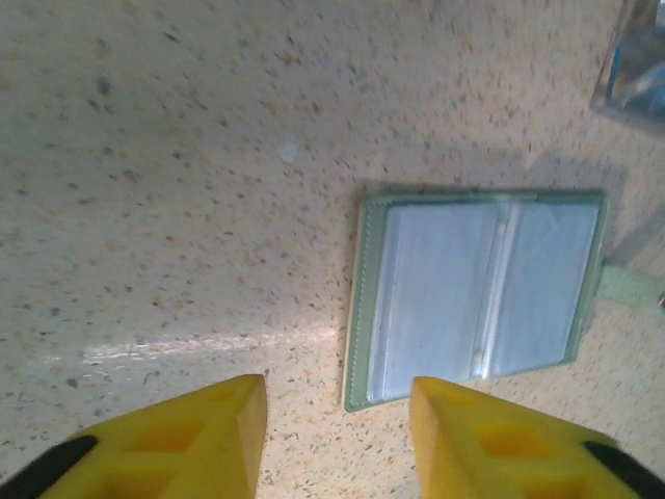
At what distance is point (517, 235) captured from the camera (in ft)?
0.656

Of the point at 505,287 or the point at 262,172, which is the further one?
the point at 505,287

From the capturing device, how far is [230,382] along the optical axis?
0.278ft

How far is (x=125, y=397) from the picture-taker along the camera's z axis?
157mm

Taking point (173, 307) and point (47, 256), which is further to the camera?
point (173, 307)

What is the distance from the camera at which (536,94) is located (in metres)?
0.192

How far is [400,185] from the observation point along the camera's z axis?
0.178m

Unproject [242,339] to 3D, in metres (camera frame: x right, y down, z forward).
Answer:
(-0.038, 0.038, 0.169)

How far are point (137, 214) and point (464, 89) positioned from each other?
0.144m

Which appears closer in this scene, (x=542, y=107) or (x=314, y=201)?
(x=314, y=201)

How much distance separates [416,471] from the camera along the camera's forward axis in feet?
0.757

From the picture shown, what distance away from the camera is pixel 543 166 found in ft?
0.676

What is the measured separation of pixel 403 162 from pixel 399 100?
0.026 metres

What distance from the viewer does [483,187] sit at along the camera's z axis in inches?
7.69

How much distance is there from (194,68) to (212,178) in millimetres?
37

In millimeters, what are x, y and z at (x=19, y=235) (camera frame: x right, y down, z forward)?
(-102, -4, 130)

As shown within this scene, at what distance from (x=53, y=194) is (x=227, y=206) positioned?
56mm

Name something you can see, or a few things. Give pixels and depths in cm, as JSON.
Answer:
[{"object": "open card holder", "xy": [478, 296], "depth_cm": 20.0}, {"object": "table", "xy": [156, 156], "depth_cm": 13.9}]
